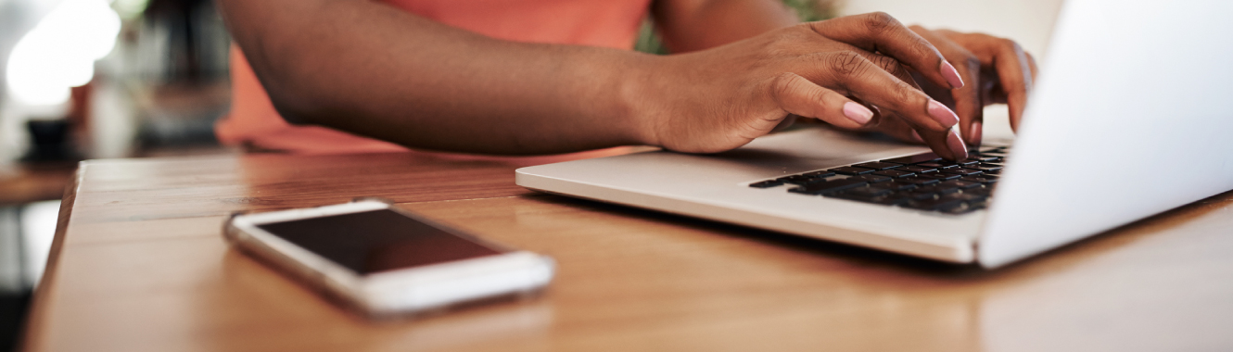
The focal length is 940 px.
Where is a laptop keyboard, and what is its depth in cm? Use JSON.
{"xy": [905, 181], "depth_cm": 51.3}
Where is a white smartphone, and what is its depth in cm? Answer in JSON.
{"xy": [386, 258], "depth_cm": 34.2}
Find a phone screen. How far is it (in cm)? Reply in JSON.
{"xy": [377, 242], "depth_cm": 36.7}
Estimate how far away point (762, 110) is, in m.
0.607
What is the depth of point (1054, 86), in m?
0.349
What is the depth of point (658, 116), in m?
0.687
